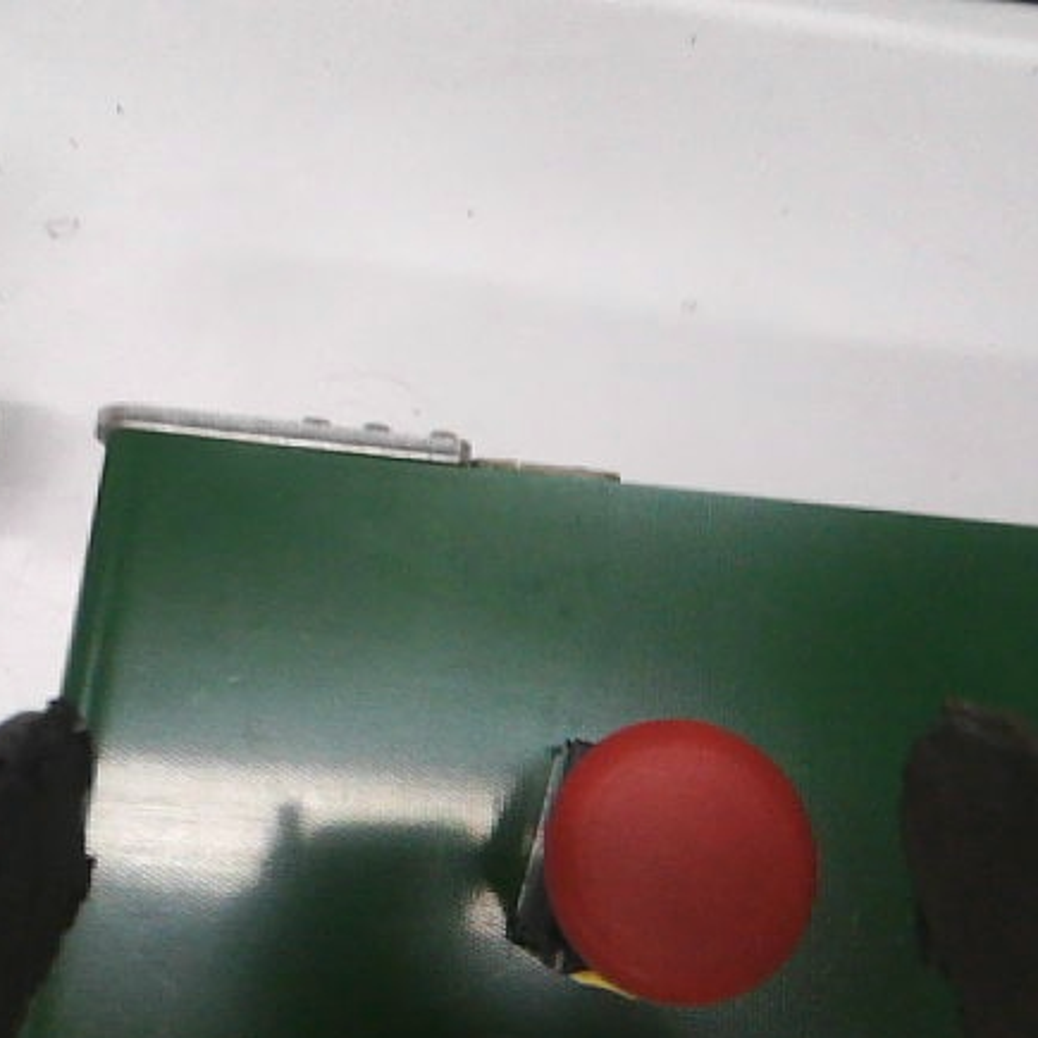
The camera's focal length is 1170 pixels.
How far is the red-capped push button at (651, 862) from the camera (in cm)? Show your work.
Physical size ~ 3.6 cm
Edge pixels: (545, 862), (814, 862)
Size in the image = 814 - 545 = 269 px
Depth = focal length * physical size / size in the image = 1170 * 3.6 / 269 = 15.7 cm
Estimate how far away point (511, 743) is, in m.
0.237
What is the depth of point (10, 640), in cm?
30.2
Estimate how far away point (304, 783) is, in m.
0.232
